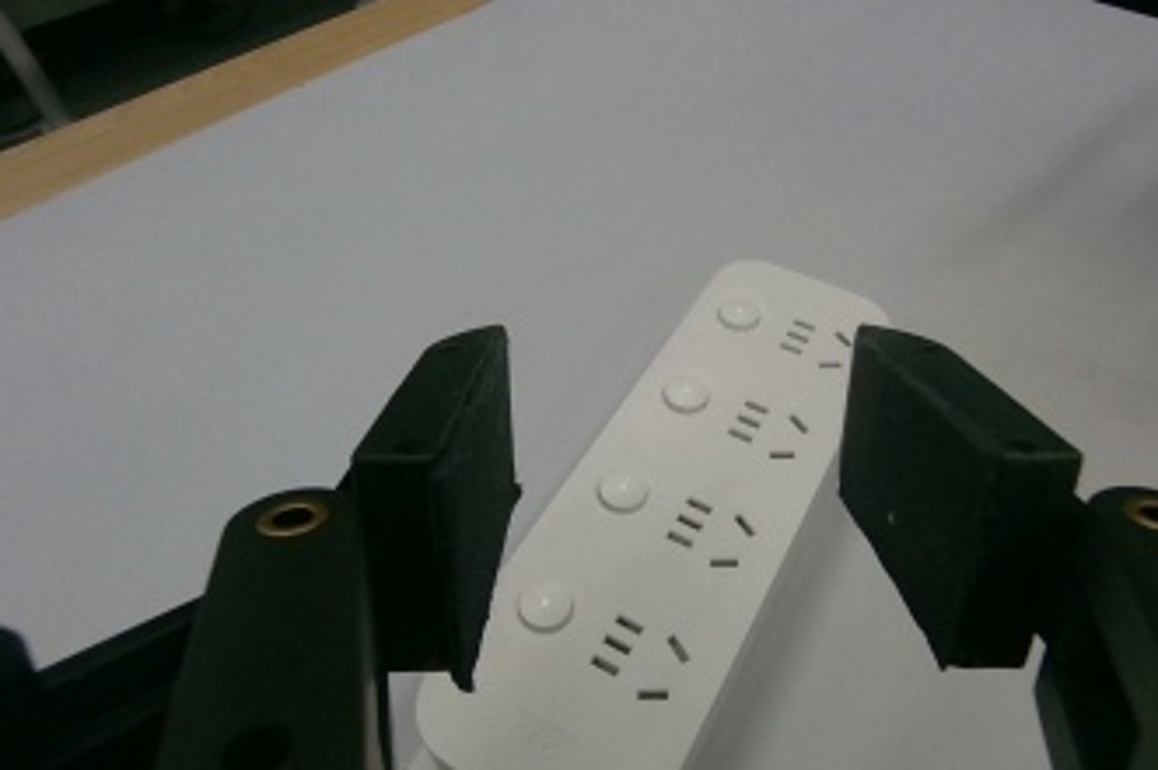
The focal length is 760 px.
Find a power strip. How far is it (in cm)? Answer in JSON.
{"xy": [673, 561], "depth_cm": 21.8}
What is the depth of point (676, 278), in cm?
33.4
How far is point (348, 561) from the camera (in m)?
0.068
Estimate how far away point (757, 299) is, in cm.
28.2
